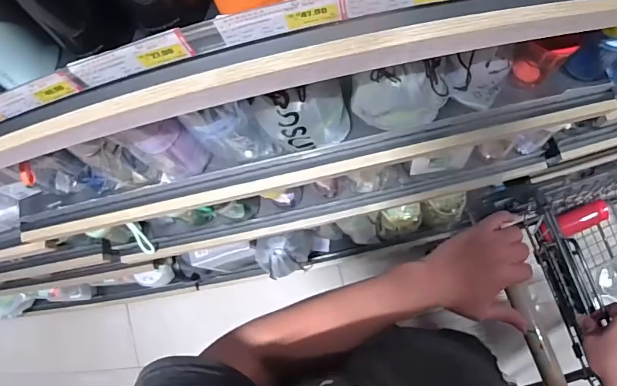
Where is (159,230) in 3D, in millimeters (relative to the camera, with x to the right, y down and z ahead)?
(-338, 89, 1018)

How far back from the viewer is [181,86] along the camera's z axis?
1.138 feet

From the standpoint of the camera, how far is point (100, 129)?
0.381 metres

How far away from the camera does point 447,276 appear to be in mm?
476

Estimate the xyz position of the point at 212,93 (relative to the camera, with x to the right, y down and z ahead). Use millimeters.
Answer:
(-78, -75, 357)

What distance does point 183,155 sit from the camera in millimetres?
595

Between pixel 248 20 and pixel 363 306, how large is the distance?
0.301 m

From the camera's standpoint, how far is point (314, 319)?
1.515ft

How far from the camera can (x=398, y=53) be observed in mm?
339

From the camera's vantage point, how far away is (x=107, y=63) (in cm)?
33.0

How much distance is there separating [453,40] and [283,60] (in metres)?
0.130

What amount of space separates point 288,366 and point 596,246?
2.905 ft

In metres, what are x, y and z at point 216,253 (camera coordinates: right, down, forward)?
(-0.233, 0.151, 1.153)

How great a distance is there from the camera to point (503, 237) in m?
0.499

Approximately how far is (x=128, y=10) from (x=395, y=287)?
366 mm

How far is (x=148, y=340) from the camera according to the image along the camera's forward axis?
1598mm
